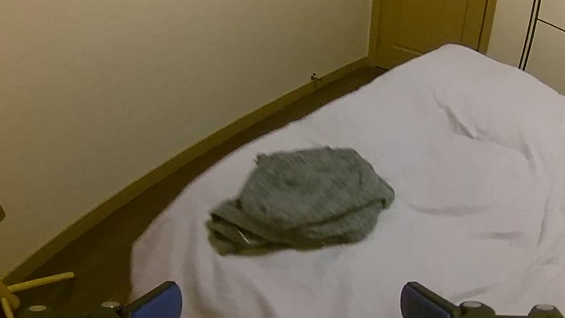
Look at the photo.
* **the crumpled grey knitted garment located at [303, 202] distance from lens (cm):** 46.4
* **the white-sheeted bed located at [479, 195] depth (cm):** 57.6
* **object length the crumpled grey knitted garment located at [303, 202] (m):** 0.284
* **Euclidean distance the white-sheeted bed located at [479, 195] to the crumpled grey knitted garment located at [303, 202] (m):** 0.360
